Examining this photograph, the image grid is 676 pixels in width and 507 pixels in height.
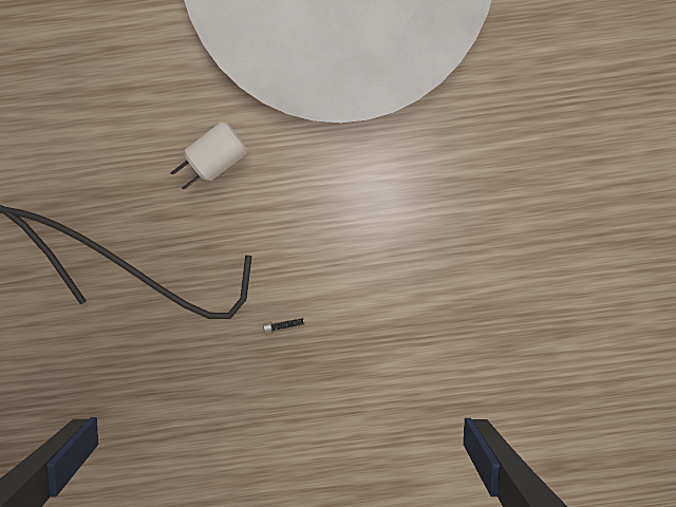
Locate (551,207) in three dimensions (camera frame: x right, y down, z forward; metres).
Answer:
(0.156, -0.034, 0.387)

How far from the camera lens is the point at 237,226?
1.244ft

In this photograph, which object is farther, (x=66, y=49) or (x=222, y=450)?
(x=222, y=450)

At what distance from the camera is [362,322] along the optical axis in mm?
392

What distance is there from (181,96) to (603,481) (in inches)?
17.11

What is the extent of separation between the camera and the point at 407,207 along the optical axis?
0.38 metres

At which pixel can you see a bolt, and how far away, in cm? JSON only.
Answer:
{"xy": [282, 324], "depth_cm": 38.3}

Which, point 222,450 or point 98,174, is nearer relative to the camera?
point 98,174

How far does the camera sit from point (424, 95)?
1.172 feet

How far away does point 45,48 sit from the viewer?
1.175ft

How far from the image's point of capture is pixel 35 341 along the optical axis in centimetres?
38.4

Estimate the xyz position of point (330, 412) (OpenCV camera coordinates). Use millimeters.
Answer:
(-6, 122, 400)

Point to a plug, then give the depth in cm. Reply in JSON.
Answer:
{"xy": [213, 153], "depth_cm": 34.5}

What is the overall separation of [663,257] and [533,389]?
0.14 m

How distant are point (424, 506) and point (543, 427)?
0.367 ft

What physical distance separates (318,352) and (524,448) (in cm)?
17.8

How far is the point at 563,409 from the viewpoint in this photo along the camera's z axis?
1.335ft

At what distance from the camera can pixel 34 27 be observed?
35.6 cm
